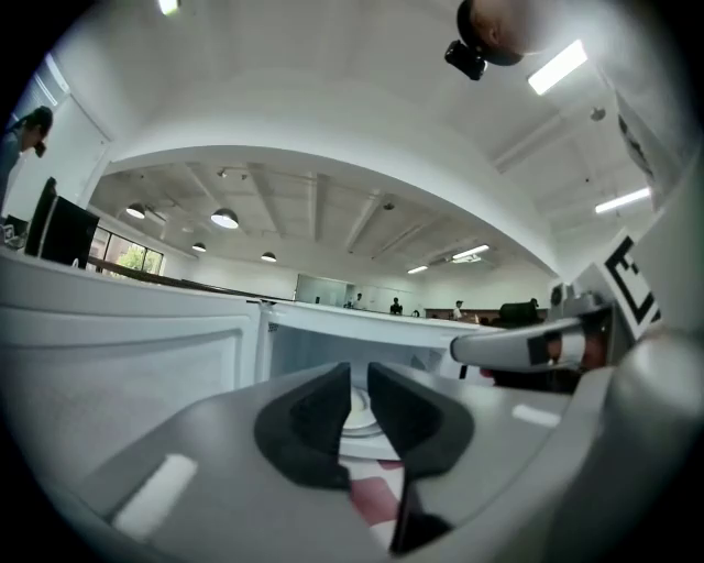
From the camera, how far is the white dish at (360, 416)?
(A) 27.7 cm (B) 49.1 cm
(A) 27.7 cm

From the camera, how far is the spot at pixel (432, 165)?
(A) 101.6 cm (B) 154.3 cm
(B) 154.3 cm

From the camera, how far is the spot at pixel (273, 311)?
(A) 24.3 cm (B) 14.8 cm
(A) 24.3 cm

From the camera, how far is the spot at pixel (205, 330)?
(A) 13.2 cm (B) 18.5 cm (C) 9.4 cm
(A) 13.2 cm

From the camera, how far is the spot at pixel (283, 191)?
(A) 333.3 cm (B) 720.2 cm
(A) 333.3 cm

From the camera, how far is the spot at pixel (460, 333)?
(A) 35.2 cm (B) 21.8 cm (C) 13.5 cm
(B) 21.8 cm

